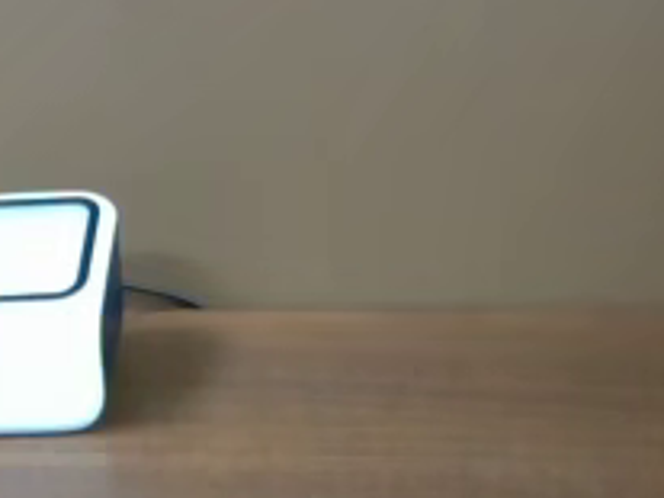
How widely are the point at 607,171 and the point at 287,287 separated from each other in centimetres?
20.2

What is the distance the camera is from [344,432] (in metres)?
0.509

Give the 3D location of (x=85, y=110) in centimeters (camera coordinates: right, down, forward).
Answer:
(-14.4, -7.9, 61.1)

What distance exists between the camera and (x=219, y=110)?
1.989 ft

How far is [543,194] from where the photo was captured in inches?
24.21

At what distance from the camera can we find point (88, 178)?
626 millimetres

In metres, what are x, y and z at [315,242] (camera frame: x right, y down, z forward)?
(-0.010, -0.003, 0.634)

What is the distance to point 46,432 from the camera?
0.510m

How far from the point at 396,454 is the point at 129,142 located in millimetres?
253

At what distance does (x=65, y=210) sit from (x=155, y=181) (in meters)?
0.078

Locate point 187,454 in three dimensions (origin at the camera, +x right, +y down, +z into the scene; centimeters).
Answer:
(-6.9, 9.9, 49.3)

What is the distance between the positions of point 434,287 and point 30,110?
10.34 inches

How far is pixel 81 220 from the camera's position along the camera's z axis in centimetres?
55.0

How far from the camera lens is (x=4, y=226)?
0.553m

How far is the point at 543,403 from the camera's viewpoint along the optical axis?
52.8 cm

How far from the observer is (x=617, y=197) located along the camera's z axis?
614 millimetres
